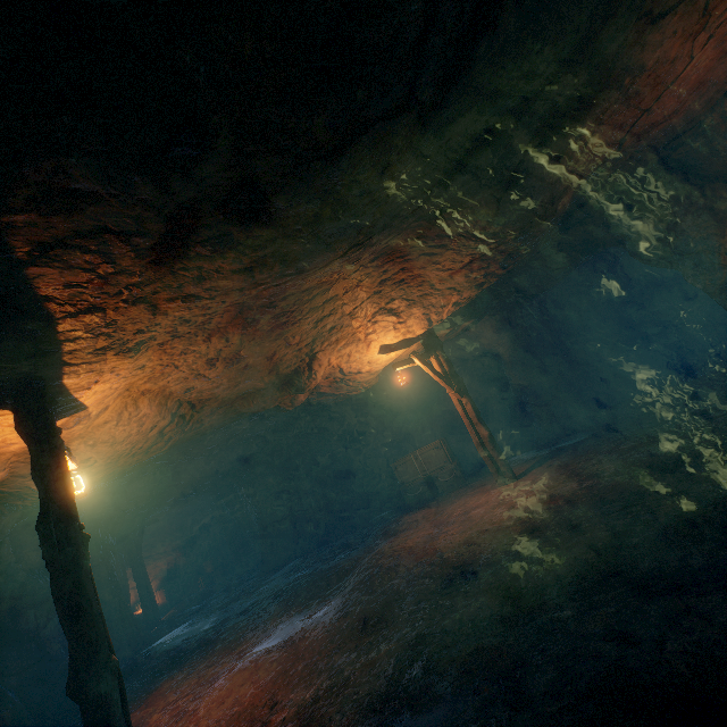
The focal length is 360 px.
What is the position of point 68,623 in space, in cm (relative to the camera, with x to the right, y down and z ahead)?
(-316, 278, 389)

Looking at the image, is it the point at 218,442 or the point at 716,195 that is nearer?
the point at 716,195

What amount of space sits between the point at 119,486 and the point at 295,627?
381 inches

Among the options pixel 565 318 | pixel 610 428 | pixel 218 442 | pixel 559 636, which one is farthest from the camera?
pixel 565 318

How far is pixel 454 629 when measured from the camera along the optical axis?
405cm

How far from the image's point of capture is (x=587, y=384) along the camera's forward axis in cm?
1374

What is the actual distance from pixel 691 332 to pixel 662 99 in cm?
1451

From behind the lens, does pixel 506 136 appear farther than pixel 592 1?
Yes

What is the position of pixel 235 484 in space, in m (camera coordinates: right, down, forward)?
(-5.66, 5.36, 16.09)

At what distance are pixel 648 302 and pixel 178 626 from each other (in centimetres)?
2308

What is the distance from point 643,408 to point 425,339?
6508 mm

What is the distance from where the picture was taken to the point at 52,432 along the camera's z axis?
4547 mm

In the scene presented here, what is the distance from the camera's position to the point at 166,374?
718cm

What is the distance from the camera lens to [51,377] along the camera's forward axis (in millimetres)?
4707

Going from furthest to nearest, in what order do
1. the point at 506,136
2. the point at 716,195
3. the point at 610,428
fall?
the point at 610,428, the point at 716,195, the point at 506,136

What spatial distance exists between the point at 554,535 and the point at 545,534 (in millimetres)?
305

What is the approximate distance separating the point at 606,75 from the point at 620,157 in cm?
349

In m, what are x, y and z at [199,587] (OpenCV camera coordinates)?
(-9.11, 12.45, 20.17)

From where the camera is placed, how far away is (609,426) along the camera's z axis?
421 inches

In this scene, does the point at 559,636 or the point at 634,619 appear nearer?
the point at 634,619

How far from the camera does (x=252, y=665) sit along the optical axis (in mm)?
5633

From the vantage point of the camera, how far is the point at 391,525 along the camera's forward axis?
11398 mm

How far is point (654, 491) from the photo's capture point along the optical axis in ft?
17.2
